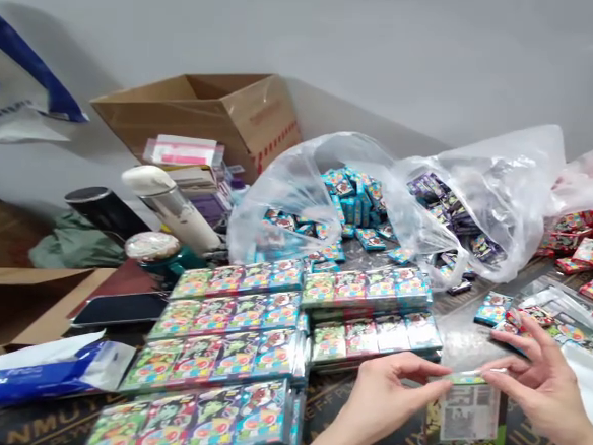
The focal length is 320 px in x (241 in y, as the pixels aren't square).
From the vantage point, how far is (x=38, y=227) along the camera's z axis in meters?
1.832

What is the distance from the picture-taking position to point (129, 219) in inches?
29.29

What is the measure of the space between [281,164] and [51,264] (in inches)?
56.18

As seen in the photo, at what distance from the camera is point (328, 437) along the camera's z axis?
0.227 m

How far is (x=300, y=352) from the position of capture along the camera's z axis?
41.5 cm

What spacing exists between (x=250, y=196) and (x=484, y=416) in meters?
0.547

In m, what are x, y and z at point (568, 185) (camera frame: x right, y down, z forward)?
(0.561, -0.125, 0.570)

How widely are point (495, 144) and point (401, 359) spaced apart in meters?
0.585

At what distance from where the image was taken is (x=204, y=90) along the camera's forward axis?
118.5 centimetres

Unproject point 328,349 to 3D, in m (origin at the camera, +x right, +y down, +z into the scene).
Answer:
(0.037, 0.238, 0.440)

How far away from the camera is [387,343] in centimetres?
42.5

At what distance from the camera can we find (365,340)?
43.9cm

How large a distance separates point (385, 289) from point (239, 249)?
324 millimetres

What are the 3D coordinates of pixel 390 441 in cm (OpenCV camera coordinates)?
(10.3, 36.2, 33.1)

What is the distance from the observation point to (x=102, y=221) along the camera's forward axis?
29.18 inches

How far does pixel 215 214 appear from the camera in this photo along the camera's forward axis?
84.7cm

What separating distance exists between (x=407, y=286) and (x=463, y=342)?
0.161 metres
